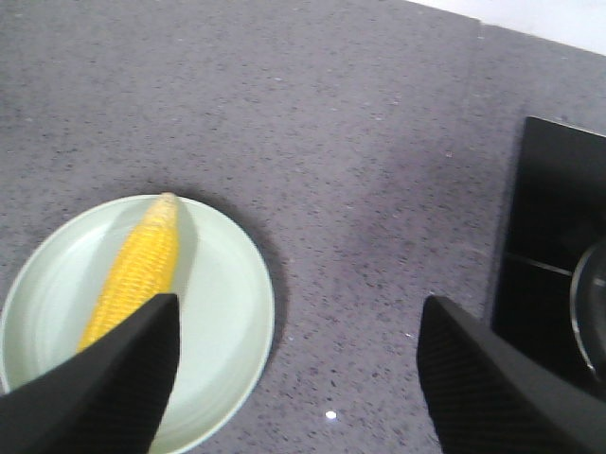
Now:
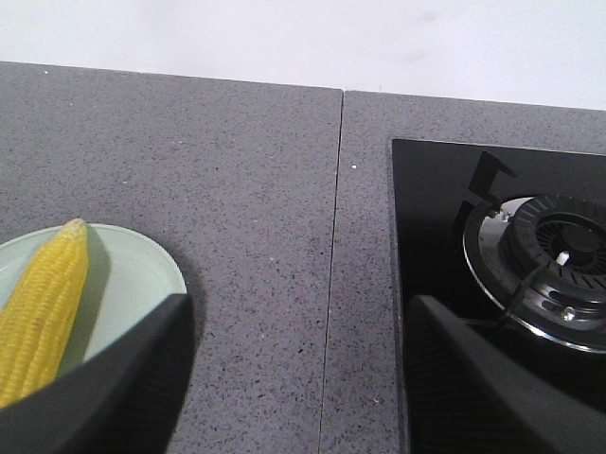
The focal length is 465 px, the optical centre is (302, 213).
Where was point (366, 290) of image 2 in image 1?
hidden
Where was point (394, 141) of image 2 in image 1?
[528, 119]
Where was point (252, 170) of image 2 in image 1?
[353, 134]
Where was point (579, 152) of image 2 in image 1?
out of view
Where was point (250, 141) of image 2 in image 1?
[356, 90]
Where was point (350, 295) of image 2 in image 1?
hidden
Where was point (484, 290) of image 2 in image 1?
[582, 346]
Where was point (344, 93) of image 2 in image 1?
[482, 28]
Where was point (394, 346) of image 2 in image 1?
hidden
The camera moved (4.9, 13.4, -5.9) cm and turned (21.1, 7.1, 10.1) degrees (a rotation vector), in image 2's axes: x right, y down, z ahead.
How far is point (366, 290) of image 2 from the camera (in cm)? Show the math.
Same point in image 1: hidden, so can't triangulate
Depth by eye ≈ 39.3 cm
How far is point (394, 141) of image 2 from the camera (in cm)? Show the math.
Same point in image 1: (528, 119)
Lens distortion: small
Corrected for the turn = (528, 119) rotated by (-21.1, -7.1, -10.1) degrees = (453, 261)
Shift in y = 261 − 141 = 120 px
Pixels from centre = 261 − 213 = 48 px
Depth = (focal length × move down − pixels from centre × move ahead) ÷ shift = (465 × 13.4 − 48 × (-5.9)) ÷ 120 = (6231 − (-283.2)) ÷ 120 = 6514.2 ÷ 120 = 54.3 cm
